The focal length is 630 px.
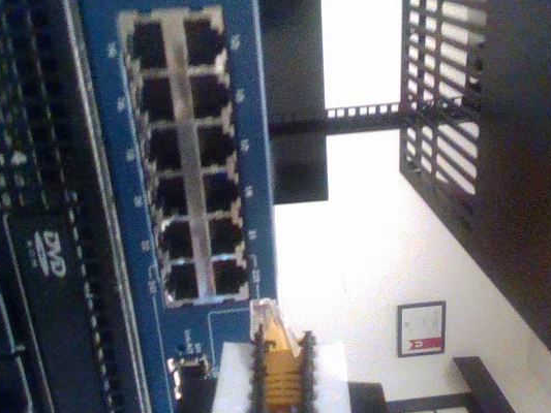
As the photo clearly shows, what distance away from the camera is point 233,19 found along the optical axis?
0.537 ft

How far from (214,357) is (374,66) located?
2.556 m

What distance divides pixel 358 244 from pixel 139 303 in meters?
2.784

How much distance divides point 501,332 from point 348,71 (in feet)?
4.985

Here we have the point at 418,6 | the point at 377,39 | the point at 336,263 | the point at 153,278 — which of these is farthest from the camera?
the point at 336,263

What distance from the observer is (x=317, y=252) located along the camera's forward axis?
2.940 meters

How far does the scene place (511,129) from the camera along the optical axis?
0.367 m

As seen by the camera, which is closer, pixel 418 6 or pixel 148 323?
pixel 148 323

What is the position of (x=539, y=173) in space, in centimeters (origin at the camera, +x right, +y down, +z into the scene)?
(14.2, -1.8, 34.0)

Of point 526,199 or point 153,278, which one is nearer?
point 153,278

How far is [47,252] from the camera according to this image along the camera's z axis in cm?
17.1

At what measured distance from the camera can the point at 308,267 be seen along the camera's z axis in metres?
2.960

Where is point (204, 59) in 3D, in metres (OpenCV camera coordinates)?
(-0.019, -0.039, 0.167)

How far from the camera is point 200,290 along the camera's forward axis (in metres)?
0.194

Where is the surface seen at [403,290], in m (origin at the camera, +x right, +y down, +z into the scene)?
(0.618, 0.406, 3.017)

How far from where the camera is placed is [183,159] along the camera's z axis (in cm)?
17.6

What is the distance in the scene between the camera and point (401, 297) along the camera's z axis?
9.938 feet

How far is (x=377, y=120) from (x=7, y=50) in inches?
28.65

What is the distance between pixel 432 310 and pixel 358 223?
0.584m

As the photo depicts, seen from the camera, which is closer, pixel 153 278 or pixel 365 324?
pixel 153 278

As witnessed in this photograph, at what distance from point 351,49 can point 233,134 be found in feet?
8.343

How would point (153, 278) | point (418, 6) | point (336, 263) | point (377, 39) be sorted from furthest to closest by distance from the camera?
1. point (336, 263)
2. point (377, 39)
3. point (418, 6)
4. point (153, 278)

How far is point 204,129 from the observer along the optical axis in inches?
6.90
